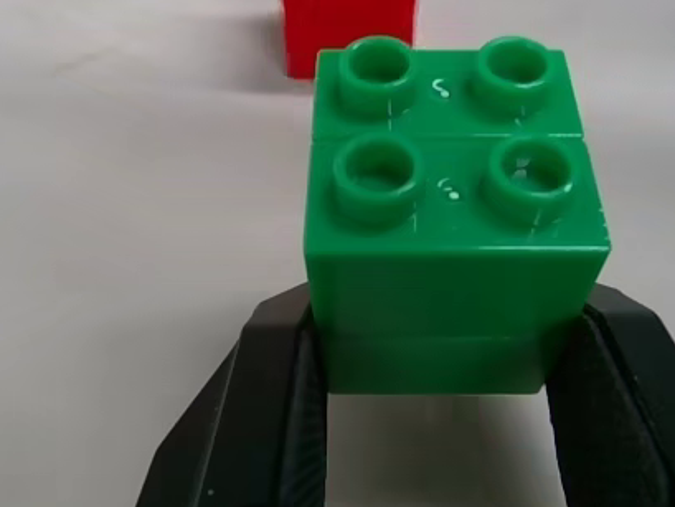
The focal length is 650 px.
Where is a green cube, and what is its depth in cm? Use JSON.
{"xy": [456, 238], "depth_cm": 7.2}
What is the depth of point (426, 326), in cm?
8.3
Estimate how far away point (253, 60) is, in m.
0.156
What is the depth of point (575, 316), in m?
0.081
